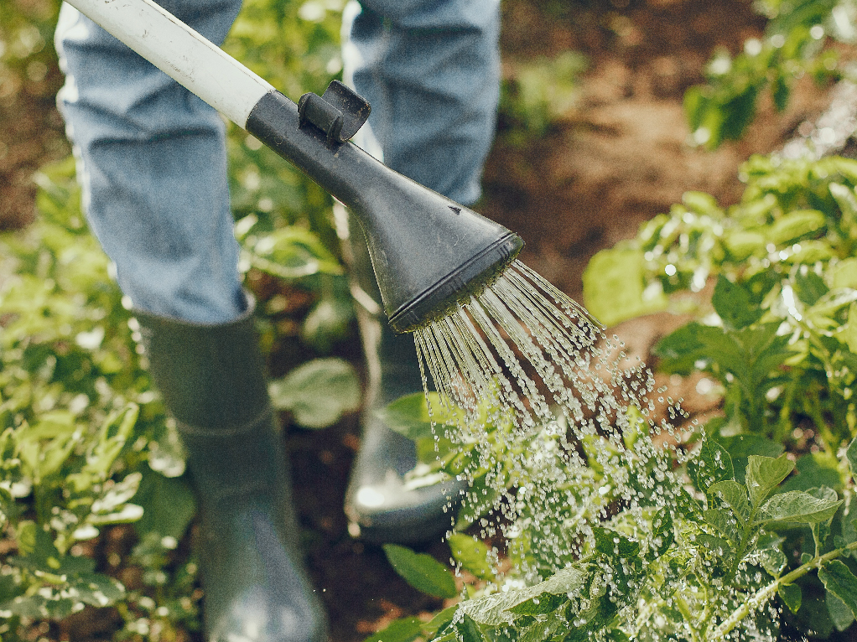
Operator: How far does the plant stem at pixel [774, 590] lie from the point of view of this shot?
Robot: 88 centimeters
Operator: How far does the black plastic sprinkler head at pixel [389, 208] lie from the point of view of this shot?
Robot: 85 centimeters
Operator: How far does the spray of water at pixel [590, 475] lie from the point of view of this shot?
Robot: 96 centimeters
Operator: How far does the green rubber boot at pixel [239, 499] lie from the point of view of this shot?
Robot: 119 centimeters
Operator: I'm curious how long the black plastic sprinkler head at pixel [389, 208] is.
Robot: 18 centimeters
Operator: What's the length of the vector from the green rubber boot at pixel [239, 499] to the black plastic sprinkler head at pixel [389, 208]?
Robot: 41 centimeters
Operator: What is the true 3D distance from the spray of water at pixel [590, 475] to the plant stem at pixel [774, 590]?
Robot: 15 centimeters
